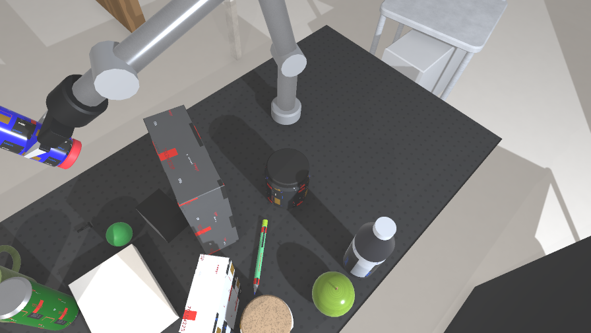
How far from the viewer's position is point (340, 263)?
0.615m

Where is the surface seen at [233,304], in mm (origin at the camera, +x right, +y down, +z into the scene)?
(-95, 213, 515)

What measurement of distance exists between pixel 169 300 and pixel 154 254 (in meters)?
0.090

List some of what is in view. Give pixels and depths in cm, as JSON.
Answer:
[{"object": "ball", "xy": [119, 234], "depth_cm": 58.1}, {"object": "pen", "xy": [260, 255], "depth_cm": 60.5}, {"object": "box", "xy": [192, 178], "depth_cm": 44.8}, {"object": "jar", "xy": [24, 138], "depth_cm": 53.6}]

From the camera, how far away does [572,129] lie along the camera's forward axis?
5.527 ft

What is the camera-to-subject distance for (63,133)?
49.1 cm

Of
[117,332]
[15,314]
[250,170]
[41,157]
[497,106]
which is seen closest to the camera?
[15,314]

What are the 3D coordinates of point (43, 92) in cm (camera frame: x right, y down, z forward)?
(-123.3, -35.9, 162.9)

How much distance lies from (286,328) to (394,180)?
0.404 metres

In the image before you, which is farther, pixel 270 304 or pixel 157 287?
pixel 157 287

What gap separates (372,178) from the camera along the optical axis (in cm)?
71.5

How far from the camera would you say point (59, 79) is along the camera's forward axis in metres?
1.680

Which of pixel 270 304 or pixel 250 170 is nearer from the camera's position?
pixel 270 304

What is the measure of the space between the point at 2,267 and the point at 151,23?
42.6cm

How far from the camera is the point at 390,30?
2.035m

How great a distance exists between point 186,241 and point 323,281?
26.5cm

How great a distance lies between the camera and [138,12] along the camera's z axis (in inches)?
71.95

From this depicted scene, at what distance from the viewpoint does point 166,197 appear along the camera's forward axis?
1.947ft
